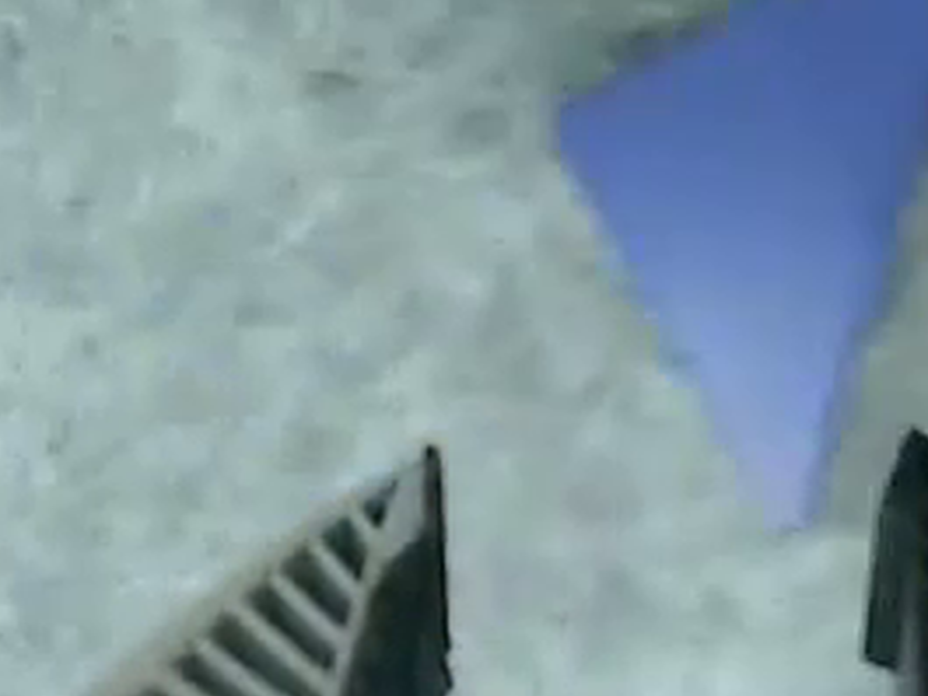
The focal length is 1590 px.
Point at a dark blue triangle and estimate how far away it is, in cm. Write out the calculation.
Position in the image: (793, 162)
Edges: (584, 91), (907, 208)
Span in pixels = sqrt((907 - 584)^2 + (208 - 91)^2) = 344 px
Actual span ≈ 3.1 cm
Distance = focal length * actual span / span in pixels = 1590 * 3.1 / 344 = 14.3 cm
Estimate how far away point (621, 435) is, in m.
0.160
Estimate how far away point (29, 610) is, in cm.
17.5
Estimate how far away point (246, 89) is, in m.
0.153
